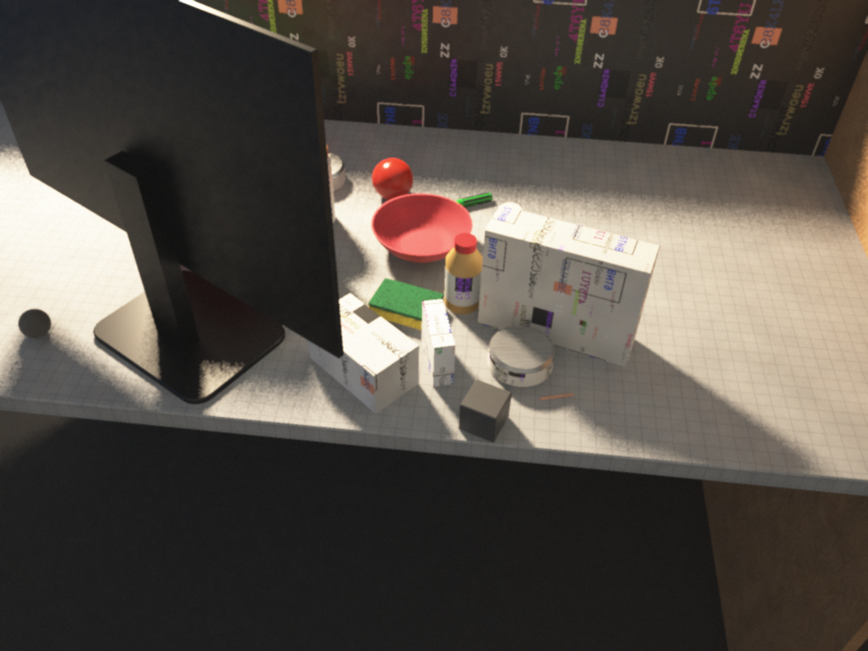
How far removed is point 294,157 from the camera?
72.5 cm

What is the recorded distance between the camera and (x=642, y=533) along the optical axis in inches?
75.52

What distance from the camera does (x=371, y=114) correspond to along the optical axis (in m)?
1.486

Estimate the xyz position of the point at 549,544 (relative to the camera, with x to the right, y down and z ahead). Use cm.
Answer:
(26.9, 51.2, 189.3)

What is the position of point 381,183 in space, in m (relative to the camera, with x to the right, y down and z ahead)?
(-0.084, -0.226, 1.285)

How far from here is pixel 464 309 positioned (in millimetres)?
1130

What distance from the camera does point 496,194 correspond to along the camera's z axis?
134.4cm

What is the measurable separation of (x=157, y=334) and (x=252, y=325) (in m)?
0.125

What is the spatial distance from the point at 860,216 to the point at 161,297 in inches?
41.61

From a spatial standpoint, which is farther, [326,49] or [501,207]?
[326,49]

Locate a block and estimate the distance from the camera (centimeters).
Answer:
(485, 410), 95.2 centimeters

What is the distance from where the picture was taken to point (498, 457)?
3.250 feet

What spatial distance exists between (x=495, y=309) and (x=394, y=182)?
31.3 centimetres

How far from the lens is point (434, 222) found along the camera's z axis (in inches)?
49.94

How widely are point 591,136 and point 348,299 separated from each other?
0.654m

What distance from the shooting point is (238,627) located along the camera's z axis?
173.6 cm

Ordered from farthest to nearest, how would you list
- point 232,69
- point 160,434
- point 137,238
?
1. point 160,434
2. point 137,238
3. point 232,69

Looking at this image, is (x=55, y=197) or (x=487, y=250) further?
(x=55, y=197)
